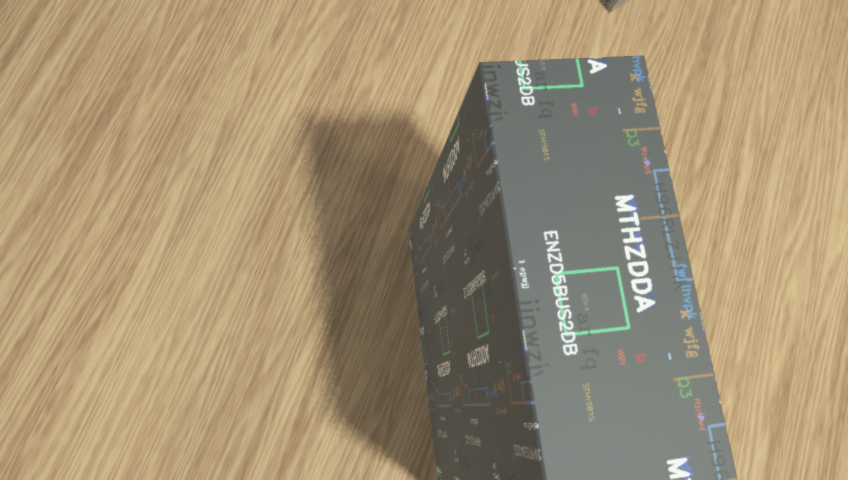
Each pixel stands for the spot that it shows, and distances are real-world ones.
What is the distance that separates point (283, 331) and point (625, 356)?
0.249 meters

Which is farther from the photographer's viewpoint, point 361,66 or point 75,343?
point 361,66

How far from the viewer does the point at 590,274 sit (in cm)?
20.5

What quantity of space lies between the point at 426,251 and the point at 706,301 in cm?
20.9

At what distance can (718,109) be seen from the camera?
0.481 metres

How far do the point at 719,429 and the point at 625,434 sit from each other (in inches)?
1.18

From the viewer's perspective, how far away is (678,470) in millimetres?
194

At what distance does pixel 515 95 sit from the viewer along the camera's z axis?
21.8 cm

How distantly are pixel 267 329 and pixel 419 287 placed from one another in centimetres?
9.6

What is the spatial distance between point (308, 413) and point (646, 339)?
0.244 meters

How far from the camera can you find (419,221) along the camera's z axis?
0.376 m

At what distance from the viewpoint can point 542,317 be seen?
20.0cm

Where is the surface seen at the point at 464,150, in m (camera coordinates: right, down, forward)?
(0.016, -0.034, 0.251)

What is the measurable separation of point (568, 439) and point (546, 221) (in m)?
0.066

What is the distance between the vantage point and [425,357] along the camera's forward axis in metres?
0.397

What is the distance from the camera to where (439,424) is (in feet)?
1.200

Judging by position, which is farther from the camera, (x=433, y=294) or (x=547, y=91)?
(x=433, y=294)

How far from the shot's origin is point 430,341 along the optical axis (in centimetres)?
37.3

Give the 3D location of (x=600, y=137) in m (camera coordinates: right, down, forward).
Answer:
(0.059, -0.034, 0.218)

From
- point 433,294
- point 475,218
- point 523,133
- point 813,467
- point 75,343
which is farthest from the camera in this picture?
point 813,467

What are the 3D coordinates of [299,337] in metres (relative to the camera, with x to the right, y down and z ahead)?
(-0.076, 0.060, 0.400)

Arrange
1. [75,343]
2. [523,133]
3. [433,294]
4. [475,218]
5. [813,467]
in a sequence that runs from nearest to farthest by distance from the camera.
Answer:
[523,133]
[475,218]
[433,294]
[75,343]
[813,467]

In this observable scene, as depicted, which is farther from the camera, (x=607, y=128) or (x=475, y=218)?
(x=475, y=218)
